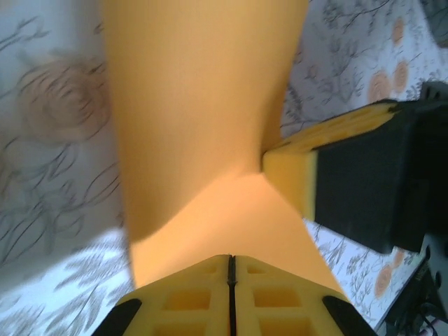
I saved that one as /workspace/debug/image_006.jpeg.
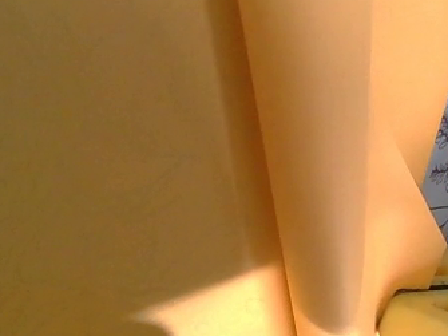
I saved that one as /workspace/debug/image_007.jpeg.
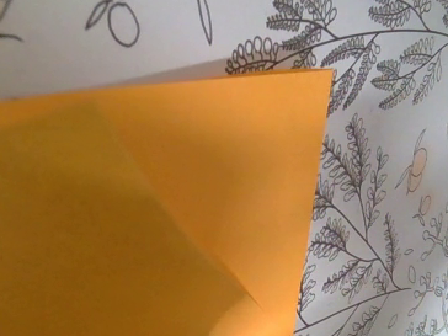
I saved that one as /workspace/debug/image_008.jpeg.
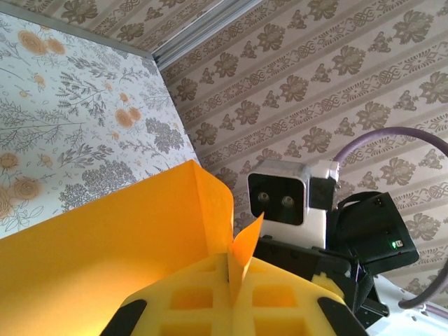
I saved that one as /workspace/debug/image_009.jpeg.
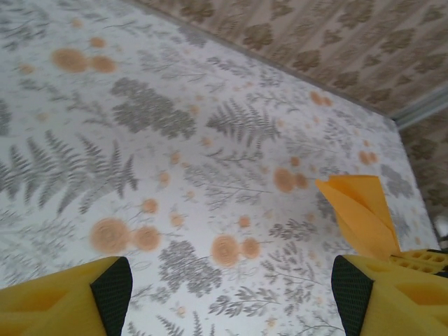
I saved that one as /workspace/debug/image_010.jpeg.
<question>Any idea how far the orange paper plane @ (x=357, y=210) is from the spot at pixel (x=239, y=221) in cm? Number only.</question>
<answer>15.8</answer>
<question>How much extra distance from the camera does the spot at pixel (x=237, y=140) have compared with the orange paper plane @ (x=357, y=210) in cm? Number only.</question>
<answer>13.8</answer>
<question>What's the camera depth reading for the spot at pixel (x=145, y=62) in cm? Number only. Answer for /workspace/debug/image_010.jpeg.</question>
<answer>42.3</answer>
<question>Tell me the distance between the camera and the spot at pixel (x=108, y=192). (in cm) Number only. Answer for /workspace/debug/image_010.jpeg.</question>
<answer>32.0</answer>
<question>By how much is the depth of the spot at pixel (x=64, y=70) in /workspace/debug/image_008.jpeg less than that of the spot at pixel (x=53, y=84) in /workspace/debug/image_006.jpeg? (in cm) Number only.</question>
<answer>2.8</answer>
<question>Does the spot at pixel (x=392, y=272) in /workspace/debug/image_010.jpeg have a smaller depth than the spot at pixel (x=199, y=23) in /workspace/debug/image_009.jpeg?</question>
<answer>yes</answer>
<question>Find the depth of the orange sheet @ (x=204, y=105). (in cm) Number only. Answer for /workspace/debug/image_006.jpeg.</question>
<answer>11.8</answer>
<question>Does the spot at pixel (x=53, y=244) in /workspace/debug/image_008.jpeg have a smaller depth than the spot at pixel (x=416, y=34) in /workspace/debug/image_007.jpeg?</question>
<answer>yes</answer>
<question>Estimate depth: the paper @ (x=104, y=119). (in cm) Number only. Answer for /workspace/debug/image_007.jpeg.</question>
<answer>7.3</answer>
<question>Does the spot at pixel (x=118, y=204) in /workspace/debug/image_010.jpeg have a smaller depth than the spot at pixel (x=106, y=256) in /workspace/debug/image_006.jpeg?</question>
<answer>no</answer>
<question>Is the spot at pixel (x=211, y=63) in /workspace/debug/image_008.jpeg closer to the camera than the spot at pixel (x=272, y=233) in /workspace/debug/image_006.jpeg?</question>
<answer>yes</answer>
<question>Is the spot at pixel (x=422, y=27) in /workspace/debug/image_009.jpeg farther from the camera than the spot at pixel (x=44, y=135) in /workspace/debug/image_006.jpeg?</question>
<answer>yes</answer>
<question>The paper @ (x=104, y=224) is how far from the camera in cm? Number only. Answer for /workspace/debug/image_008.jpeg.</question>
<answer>7.0</answer>
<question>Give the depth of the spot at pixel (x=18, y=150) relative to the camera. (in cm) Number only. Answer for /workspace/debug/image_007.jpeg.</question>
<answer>6.7</answer>
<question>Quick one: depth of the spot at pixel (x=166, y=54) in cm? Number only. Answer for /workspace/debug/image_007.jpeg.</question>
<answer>7.6</answer>
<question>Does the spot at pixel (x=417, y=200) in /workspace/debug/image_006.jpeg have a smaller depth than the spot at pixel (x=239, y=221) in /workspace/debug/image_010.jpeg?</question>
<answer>yes</answer>
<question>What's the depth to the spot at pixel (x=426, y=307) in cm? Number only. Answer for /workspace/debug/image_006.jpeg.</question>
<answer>35.1</answer>
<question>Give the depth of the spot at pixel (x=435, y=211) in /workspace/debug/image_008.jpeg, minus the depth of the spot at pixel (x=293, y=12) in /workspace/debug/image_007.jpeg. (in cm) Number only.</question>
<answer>9.2</answer>
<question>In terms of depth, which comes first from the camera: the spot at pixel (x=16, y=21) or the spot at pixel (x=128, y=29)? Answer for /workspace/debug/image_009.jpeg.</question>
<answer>spot at pixel (x=16, y=21)</answer>
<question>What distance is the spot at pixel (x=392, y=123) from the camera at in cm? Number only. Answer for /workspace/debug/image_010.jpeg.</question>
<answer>80.1</answer>
